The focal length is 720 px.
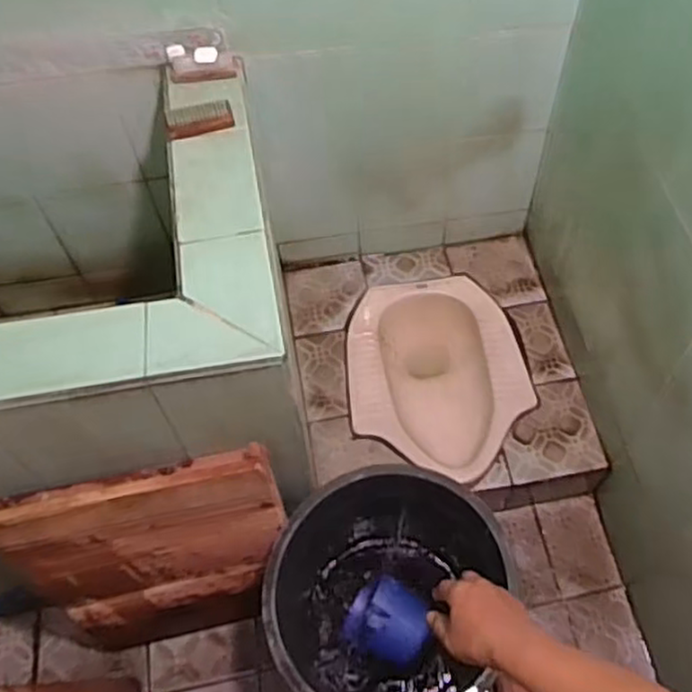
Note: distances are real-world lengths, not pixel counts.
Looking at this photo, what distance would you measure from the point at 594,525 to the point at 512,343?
440 millimetres

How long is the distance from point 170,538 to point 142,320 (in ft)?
1.360

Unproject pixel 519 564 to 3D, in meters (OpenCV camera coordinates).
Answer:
(0.376, 0.469, 1.566)

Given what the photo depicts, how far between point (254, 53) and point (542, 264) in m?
0.849

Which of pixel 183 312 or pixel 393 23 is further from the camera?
pixel 393 23

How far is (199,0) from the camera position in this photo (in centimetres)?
111.0

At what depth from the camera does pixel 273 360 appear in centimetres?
91.1

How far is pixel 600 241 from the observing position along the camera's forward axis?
1342 mm

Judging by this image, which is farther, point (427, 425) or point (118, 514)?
point (427, 425)

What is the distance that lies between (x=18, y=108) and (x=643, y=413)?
1.216 meters

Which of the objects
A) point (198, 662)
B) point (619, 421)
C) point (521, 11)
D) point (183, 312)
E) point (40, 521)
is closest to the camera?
point (183, 312)

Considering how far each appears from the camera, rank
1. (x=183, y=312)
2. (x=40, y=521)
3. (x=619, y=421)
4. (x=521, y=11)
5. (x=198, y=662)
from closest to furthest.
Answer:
(x=183, y=312)
(x=40, y=521)
(x=521, y=11)
(x=619, y=421)
(x=198, y=662)

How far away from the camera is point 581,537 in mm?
1581

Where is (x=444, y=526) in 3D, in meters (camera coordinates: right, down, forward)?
(0.195, 0.348, 1.421)

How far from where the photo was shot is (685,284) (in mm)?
1026

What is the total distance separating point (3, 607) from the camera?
1626 millimetres

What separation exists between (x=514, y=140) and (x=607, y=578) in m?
0.949

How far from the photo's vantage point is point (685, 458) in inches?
45.72

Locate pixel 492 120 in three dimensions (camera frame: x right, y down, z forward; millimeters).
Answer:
(294, -454, 1397)

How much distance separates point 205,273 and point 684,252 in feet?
2.227

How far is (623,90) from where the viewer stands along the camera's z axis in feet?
3.611

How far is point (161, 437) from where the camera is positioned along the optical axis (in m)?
1.086

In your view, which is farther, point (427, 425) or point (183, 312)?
point (427, 425)
